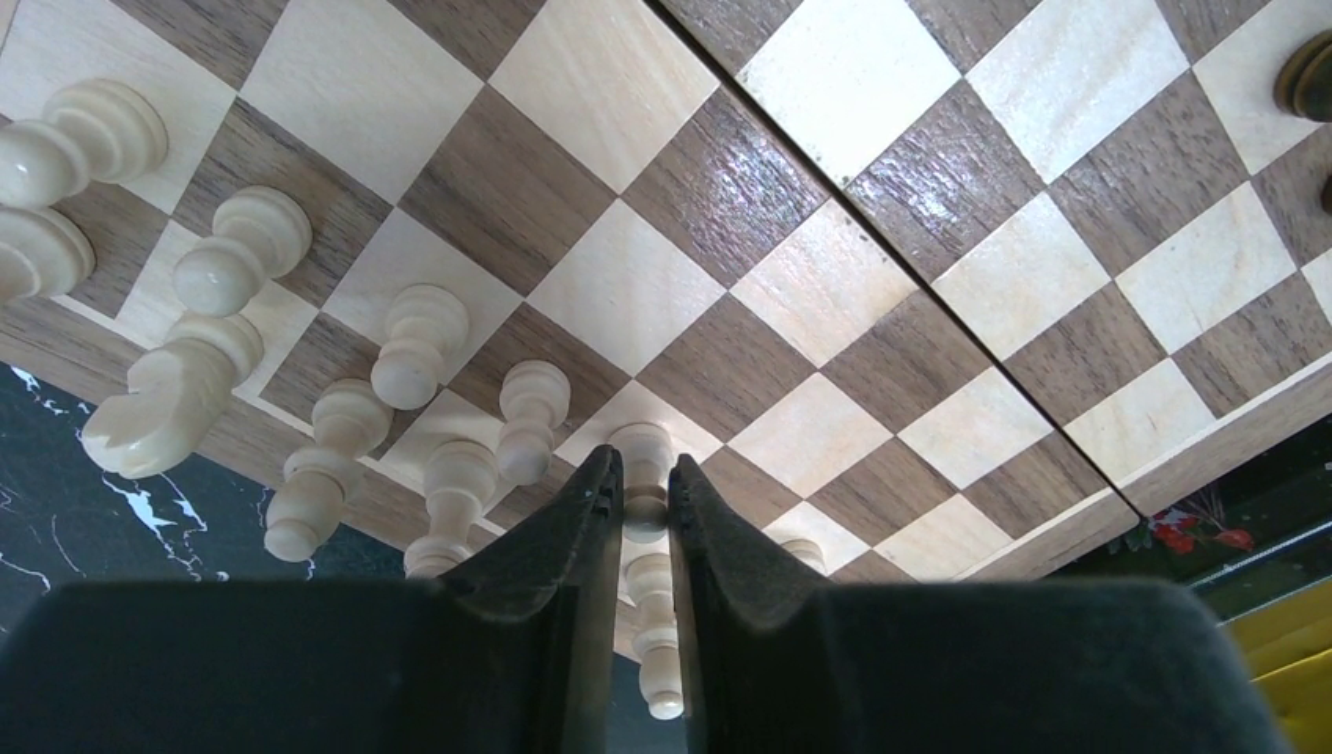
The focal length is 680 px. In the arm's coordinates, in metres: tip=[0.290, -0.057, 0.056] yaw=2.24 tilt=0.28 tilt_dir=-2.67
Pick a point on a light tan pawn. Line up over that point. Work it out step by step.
Light tan pawn: at (641, 500)
Where the gripper would land: (643, 464)
Error right in the picture: about -0.001 m
Error up in the picture: about -0.003 m
Picture right, in the arm's axes = (cos(yaw), sin(yaw)) = (cos(2.24), sin(2.24)) = (-0.620, 0.784)
Picture up, in the arm's axes = (-sin(yaw), cos(yaw)) = (-0.784, -0.620)
Move = error right * picture right + error up * picture up = -0.001 * (-0.620, 0.784) + (-0.003) * (-0.784, -0.620) = (0.003, 0.001) m
Target = tip + move = (0.290, -0.057) + (0.003, 0.001) = (0.293, -0.056) m
Distance to move = sqrt(0.003^2 + 0.001^2) = 0.003 m
Lined up already (within 0.02 m)? 0.003 < 0.02, so yes
